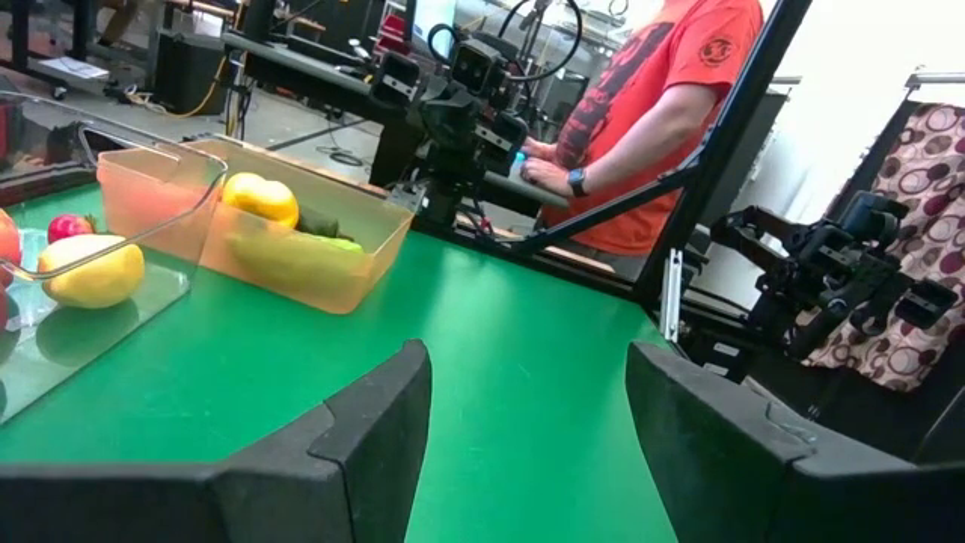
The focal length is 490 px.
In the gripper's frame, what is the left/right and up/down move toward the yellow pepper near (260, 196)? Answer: Left 23 centimeters; down 3 centimeters
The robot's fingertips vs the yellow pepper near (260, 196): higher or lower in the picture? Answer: Lower
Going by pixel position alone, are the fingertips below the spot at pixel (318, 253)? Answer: Yes
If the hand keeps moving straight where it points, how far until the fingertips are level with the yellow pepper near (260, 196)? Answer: 37 centimeters
